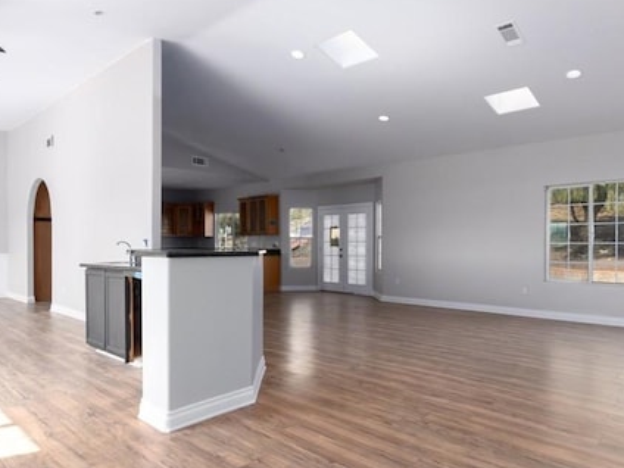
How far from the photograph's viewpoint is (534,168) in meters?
6.98

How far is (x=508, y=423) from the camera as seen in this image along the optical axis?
2.80 m

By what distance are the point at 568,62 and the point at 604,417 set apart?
12.1 ft

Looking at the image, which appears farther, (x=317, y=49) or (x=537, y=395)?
(x=317, y=49)

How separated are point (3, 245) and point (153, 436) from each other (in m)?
8.37

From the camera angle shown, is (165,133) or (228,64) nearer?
(228,64)

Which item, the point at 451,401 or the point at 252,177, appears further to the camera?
the point at 252,177

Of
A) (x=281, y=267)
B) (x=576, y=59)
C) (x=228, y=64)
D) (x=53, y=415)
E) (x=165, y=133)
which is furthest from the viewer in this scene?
(x=281, y=267)

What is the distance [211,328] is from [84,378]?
1.63 metres

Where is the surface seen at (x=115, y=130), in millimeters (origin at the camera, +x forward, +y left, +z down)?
(5674, 2420, -1276)

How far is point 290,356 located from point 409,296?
4636 millimetres

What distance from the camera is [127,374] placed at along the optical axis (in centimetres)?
387

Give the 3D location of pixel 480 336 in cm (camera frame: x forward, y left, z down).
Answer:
(552, -208, 126)

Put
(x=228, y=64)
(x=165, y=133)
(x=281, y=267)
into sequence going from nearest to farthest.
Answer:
(x=228, y=64) < (x=165, y=133) < (x=281, y=267)

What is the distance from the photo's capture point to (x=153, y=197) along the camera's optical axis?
5.04m

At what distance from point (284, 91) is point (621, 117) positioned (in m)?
4.43

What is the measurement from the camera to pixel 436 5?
4.23 metres

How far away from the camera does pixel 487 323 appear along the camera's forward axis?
21.2ft

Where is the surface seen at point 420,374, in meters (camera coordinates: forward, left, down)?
(3.87, -0.93, 1.21)

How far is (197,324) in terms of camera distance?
2.79m

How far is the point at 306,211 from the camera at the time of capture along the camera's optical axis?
10.9m

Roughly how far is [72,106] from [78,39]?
81.0 inches

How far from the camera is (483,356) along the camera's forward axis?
449 centimetres
